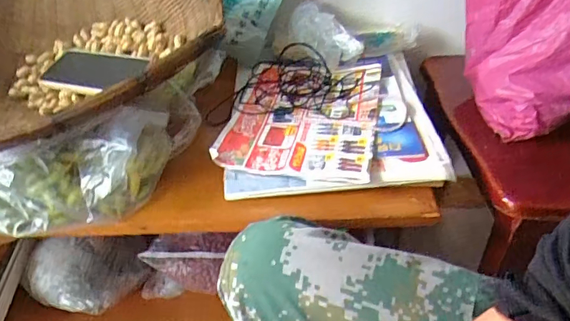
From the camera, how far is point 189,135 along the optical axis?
0.64 metres

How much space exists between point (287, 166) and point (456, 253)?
0.76m

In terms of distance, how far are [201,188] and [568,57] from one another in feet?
1.68

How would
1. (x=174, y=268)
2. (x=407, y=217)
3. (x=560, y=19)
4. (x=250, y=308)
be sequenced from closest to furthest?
(x=250, y=308), (x=407, y=217), (x=560, y=19), (x=174, y=268)

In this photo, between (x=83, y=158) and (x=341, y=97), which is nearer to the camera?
(x=83, y=158)

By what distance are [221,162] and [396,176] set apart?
0.720 feet

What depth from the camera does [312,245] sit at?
431 millimetres

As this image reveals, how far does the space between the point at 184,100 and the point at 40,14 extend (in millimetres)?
330

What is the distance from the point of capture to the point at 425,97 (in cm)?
86.9

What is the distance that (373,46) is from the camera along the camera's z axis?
0.78 metres

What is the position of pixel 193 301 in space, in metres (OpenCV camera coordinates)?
(-0.161, 0.246, 0.767)

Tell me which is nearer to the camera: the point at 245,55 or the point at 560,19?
the point at 560,19

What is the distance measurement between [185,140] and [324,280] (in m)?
0.32

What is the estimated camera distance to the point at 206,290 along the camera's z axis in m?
0.75

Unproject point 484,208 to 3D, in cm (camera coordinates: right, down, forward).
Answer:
(50.3, 12.0, 109.8)

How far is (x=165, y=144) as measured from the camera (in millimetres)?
606

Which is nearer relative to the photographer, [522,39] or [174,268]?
[522,39]

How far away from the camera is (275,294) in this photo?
0.41 metres

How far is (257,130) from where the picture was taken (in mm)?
615

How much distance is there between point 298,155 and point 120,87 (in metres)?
0.23

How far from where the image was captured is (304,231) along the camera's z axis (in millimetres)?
444

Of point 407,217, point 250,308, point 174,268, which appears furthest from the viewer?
point 174,268

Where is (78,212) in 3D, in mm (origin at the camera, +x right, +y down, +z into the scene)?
(-246, 61, 520)
